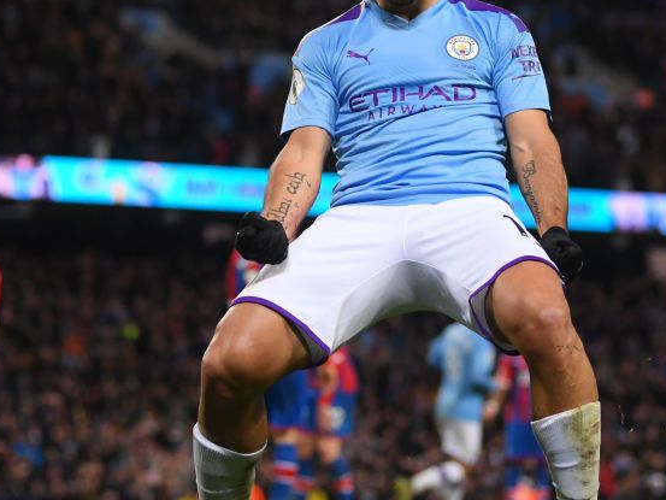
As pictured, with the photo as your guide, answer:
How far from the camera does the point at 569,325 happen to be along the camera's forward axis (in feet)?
17.5

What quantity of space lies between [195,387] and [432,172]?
19.5 m

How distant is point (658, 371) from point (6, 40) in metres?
12.4

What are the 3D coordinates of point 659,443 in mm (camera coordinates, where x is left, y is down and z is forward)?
(-5041, 2993, 25165)

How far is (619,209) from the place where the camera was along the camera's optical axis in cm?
2947

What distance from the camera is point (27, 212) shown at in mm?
26017

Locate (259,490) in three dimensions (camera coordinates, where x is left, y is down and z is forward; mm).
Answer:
(806, 2642, 17947)

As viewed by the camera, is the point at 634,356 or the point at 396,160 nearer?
the point at 396,160

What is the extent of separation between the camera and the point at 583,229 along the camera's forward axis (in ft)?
96.6

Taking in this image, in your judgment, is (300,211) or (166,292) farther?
(166,292)

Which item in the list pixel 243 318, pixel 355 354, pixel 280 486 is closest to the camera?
pixel 243 318

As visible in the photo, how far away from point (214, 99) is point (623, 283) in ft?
28.9

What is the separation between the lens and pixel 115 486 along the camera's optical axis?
2114cm

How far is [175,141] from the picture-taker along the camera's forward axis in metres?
27.1

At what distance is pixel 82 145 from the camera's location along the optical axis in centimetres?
2594

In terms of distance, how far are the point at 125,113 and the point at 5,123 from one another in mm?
2261

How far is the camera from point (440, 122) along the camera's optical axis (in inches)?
229

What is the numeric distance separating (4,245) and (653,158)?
12098 mm

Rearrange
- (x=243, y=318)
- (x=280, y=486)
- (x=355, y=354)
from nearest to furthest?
(x=243, y=318) < (x=280, y=486) < (x=355, y=354)

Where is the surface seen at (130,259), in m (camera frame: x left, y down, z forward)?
(3.54, 0.17, 28.54)

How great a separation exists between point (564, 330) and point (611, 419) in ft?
64.0

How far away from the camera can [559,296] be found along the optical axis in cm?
533

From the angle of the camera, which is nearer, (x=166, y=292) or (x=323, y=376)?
(x=323, y=376)
